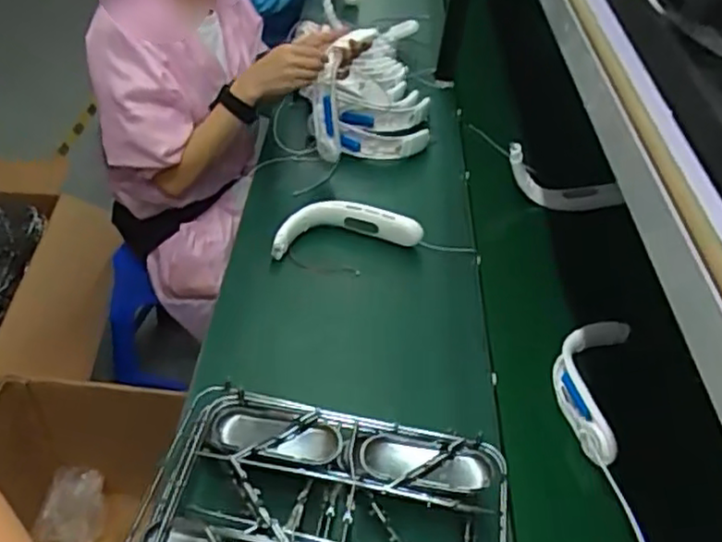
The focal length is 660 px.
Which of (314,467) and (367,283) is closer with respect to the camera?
(314,467)

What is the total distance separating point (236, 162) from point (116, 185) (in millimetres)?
251

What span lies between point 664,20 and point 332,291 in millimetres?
593

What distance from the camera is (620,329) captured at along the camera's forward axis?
95.3 cm

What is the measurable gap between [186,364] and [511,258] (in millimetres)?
1069

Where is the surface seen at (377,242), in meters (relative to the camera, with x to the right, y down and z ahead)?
(0.027, -0.046, 1.072)

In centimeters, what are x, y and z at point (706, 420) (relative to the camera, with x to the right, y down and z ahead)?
(54.1, 23.4, 104.7)

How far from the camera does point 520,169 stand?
3.846 feet

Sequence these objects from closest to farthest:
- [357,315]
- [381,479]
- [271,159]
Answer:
[381,479] < [357,315] < [271,159]

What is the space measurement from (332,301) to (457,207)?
42.2 centimetres

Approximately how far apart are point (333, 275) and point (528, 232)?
433 mm

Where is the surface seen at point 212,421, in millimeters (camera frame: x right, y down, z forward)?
(-167, 168, 733)

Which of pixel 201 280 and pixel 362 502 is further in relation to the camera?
pixel 201 280

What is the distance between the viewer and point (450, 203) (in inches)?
51.51

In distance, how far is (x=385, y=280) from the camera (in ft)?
3.385

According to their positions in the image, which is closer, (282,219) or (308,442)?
(308,442)

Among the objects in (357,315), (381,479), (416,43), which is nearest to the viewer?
(381,479)

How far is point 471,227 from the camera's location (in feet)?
4.356

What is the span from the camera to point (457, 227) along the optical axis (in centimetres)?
132.3

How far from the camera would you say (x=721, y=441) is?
104.2 cm

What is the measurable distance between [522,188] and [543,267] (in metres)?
0.153

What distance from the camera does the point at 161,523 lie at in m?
0.656

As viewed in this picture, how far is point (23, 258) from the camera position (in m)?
1.576
